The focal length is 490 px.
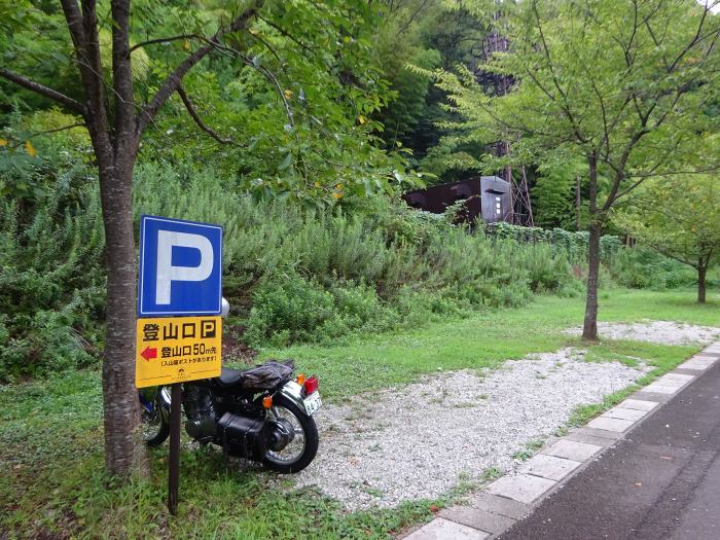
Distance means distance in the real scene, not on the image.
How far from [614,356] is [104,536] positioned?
7.45m

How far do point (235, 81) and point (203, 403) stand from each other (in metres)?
7.29

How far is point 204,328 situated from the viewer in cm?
292

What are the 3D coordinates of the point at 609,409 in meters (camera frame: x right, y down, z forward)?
(2.68, 1.50, 5.28)

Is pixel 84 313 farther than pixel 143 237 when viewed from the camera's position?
Yes

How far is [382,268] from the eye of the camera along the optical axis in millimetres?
11344

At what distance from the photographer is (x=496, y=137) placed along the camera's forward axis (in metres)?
9.20

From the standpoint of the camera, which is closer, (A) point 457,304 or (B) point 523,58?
(B) point 523,58

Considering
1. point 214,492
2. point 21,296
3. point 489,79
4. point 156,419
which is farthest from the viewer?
point 489,79

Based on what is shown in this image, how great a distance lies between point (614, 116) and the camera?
7.88 meters

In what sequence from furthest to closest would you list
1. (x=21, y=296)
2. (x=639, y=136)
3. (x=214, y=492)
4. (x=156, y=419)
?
(x=639, y=136) → (x=21, y=296) → (x=156, y=419) → (x=214, y=492)

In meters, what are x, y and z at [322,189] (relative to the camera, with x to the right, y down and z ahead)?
(-0.28, -0.60, 3.69)

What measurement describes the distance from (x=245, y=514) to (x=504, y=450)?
88.1 inches

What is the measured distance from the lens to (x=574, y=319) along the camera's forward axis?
1169 centimetres

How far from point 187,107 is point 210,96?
0.65 metres

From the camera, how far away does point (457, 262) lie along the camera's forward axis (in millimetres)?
13672

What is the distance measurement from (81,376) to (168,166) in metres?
4.98

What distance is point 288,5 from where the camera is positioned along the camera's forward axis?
3701 millimetres

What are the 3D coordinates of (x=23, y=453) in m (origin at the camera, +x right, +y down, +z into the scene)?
(-2.56, 1.39, 3.74)

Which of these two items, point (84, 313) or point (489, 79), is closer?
point (84, 313)

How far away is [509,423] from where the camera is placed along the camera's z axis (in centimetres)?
480

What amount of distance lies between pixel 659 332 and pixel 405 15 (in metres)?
8.30

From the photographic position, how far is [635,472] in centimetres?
375
